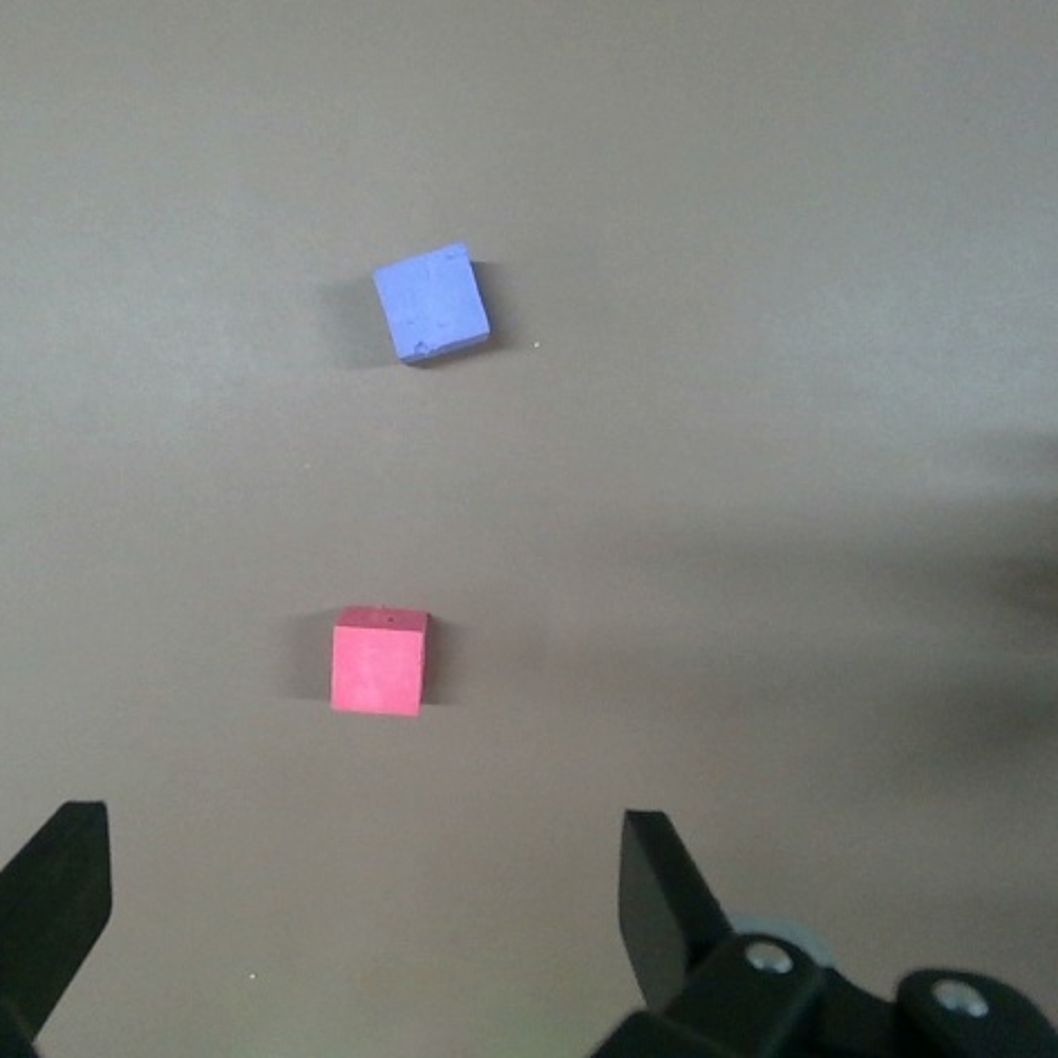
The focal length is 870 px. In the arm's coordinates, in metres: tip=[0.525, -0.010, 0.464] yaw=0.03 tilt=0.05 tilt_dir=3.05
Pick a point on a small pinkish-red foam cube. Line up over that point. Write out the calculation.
Small pinkish-red foam cube: pixel (376, 638)
Going straight down, the gripper lands at: (436, 562)
Error right in the image ≈ -0.039 m
Error up in the image ≈ -0.044 m
Image right, in the arm's axes = (cos(yaw), sin(yaw)) = (cos(0.03), sin(0.03)) = (1.000, 0.030)
Image up, in the arm's axes = (-sin(yaw), cos(yaw)) = (-0.030, 1.000)
Move = error right × image right + error up × image up = -0.039 × (1.000, 0.030) + (-0.044) × (-0.030, 1.000) = (-0.038, -0.045) m
Goal = tip + move = (0.525, -0.010) + (-0.038, -0.045) = (0.487, -0.055) m
Distance to move = √((-0.038)² + (-0.045)²) = 0.059 m
Lined up to begin with (within 0.02 m)? 0.059 ≥ 0.02, so no
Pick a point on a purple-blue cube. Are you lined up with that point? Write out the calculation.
Purple-blue cube: pixel (430, 298)
Going straight down, the gripper lands at: (436, 562)
Error right in the image ≈ 0.001 m
Error up in the image ≈ 0.176 m
Image right, in the arm's axes = (cos(yaw), sin(yaw)) = (cos(0.03), sin(0.03)) = (1.000, 0.030)
Image up, in the arm's axes = (-sin(yaw), cos(yaw)) = (-0.030, 1.000)
Move = error right × image right + error up × image up = 0.001 × (1.000, 0.030) + 0.176 × (-0.030, 1.000) = (-0.004, 0.176) m
Goal = tip + move = (0.525, -0.010) + (-0.004, 0.176) = (0.521, 0.166) m
Distance to move = √((-0.004)² + 0.176²) = 0.176 m
Lined up (within 0.02 m)? 0.176 ≥ 0.02, so no
